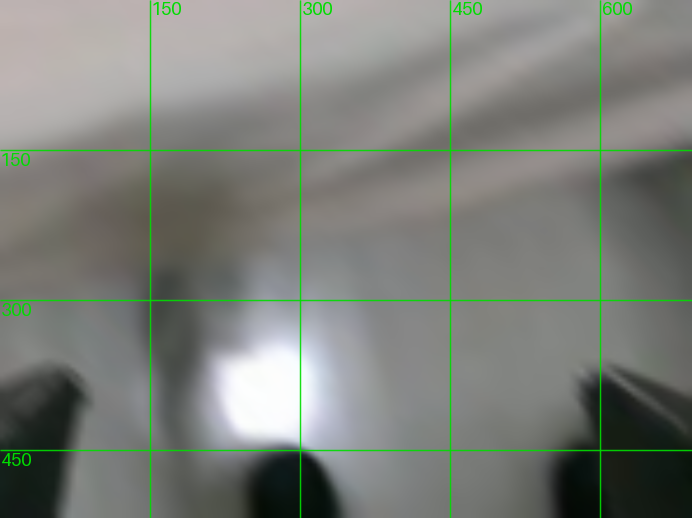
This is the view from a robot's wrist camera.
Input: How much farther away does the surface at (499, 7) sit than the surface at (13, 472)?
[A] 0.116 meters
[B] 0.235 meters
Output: [B]
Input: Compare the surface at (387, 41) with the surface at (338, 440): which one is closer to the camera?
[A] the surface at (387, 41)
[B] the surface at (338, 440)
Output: [A]
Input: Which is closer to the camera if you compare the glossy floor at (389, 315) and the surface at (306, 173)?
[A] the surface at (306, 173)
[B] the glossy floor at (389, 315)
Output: [A]
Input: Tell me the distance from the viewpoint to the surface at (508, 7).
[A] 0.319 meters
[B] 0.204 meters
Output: [A]
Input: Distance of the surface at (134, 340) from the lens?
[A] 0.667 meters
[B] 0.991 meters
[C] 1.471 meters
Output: [A]
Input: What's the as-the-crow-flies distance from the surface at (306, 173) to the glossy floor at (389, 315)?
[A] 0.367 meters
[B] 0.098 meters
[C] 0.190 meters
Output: [A]
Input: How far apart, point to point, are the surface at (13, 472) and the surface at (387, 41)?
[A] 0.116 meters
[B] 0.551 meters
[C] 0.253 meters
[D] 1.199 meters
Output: [C]
